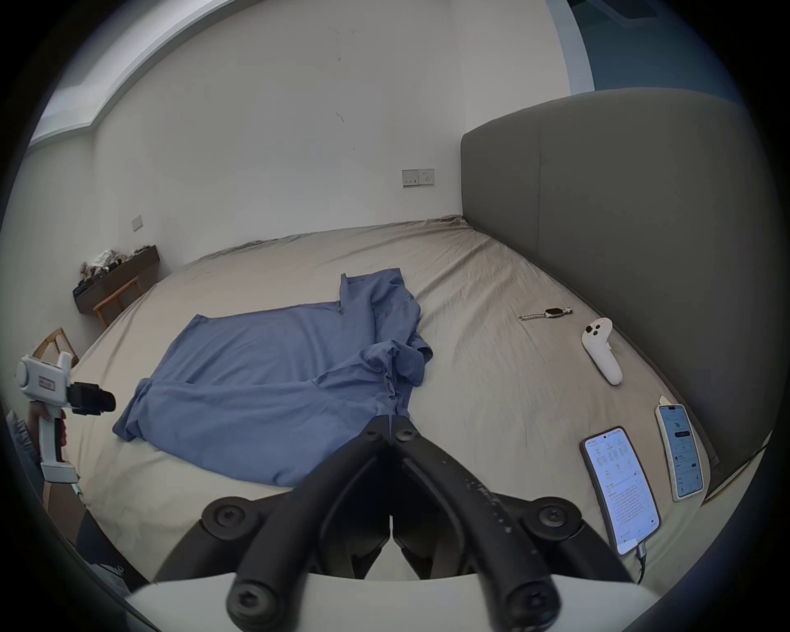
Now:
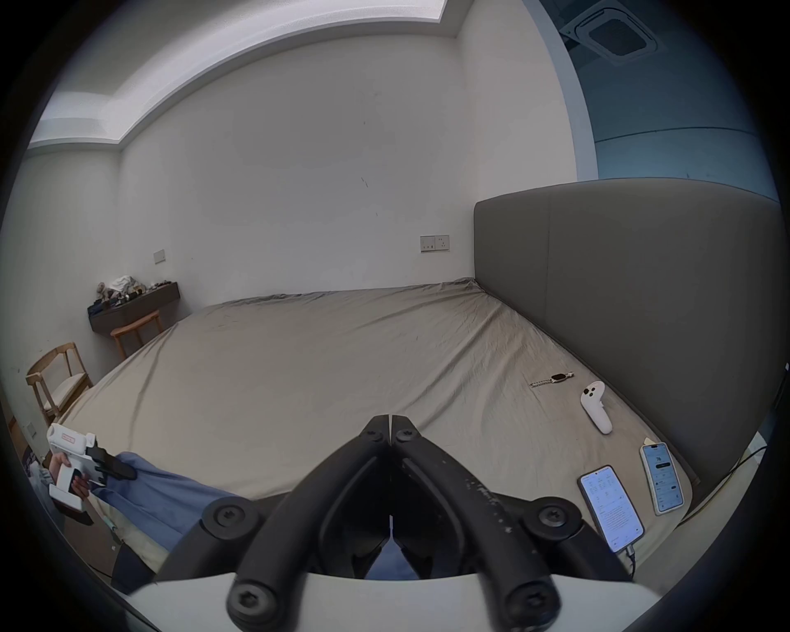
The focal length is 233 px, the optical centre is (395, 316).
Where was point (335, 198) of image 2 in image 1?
[309, 136]
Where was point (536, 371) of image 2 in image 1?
[527, 303]
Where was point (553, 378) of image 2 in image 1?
[548, 312]
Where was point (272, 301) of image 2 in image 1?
[248, 249]
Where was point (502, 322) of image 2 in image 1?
[489, 254]
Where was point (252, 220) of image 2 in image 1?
[224, 169]
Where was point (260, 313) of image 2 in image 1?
[233, 261]
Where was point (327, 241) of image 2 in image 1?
[302, 180]
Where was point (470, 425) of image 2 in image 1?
[438, 361]
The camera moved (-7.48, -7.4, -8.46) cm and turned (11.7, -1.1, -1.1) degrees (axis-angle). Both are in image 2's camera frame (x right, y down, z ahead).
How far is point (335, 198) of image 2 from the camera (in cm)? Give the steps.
In image 1: (309, 136)
Lens distortion: too large to triangulate
Depth ≈ 122.7 cm
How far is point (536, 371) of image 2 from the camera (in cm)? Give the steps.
In image 1: (527, 303)
Lens distortion: too large to triangulate
Depth ≈ 52.5 cm
